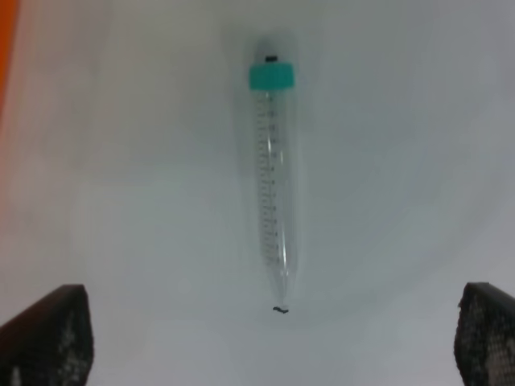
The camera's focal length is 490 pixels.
Question: Ignore everything else; how wide is the teal cap?
Answer: 20 mm.

Question: From the camera, how far is the teal cap?
Answer: 230 mm.

